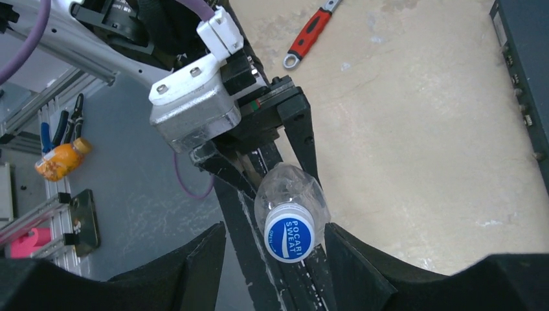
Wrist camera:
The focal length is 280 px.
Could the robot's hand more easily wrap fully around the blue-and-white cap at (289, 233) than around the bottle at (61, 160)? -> Yes
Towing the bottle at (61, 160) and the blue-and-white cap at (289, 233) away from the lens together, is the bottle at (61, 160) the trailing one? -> No
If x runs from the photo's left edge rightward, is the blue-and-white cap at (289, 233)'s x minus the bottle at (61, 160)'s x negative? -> No
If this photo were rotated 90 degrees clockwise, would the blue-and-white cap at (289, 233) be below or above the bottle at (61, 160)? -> Below
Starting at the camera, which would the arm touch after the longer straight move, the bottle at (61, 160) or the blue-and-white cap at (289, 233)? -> The bottle
